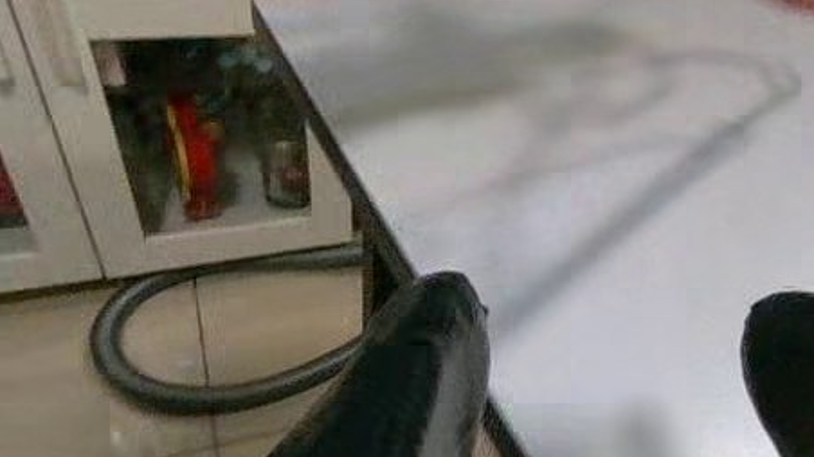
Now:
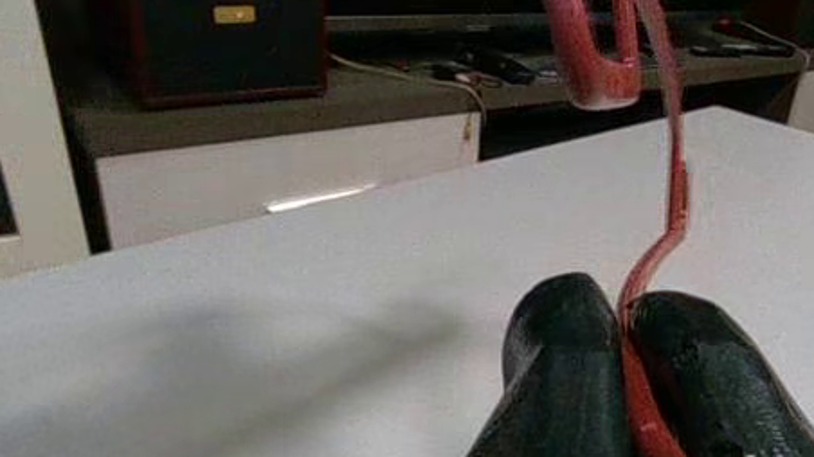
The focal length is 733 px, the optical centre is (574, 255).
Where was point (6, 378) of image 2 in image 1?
[339, 77]
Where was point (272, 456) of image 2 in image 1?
[537, 183]
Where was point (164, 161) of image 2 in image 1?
out of view
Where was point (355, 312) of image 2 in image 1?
[607, 90]
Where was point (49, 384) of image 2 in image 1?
[369, 89]
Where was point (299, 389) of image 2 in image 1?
[558, 140]
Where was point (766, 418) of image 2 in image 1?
on the gripper
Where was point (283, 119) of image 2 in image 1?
out of view
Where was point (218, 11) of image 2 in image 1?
out of view
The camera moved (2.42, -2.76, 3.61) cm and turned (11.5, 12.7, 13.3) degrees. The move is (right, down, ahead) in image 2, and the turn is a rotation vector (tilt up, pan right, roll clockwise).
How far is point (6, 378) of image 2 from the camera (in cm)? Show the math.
Match in image 1: (339, 77)
Lens distortion: small
Without the rotation = (339, 77) rotated by (-11.5, -12.7, -13.3) degrees = (130, 299)
Shift in x = 130 - 6 = 124 px
Pixels from centre = 130 - 574 = -444 px
Depth = (focal length · move right - pixels from centre · move ahead) / shift = (733 · 2.42 - (-444) · 3.61) / 124 = (1773.86 - (-1602.84)) / 124 = 3376.7 / 124 = 27.2 cm
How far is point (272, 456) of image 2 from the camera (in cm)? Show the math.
Match in image 1: (537, 183)
Lens distortion: small
Without the rotation = (537, 183) rotated by (-11.5, -12.7, -13.3) degrees = (371, 360)
Shift in x = 371 - 272 = 99 px
Pixels from centre = 371 - 574 = -203 px
Depth = (focal length · move right - pixels from centre · move ahead) / shift = (733 · 2.42 - (-203) · 3.61) / 99 = (1773.86 - (-732.83)) / 99 = 2506.69 / 99 = 25.3 cm
